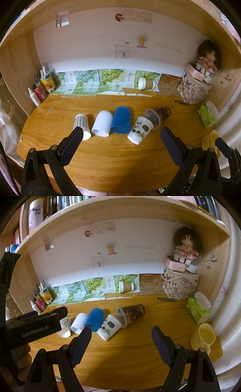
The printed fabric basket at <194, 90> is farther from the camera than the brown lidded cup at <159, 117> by 8 cm.
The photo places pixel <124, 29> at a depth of 33 cm.
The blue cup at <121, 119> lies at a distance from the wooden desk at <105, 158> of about 15 cm.
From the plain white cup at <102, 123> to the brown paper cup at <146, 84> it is 33 cm.
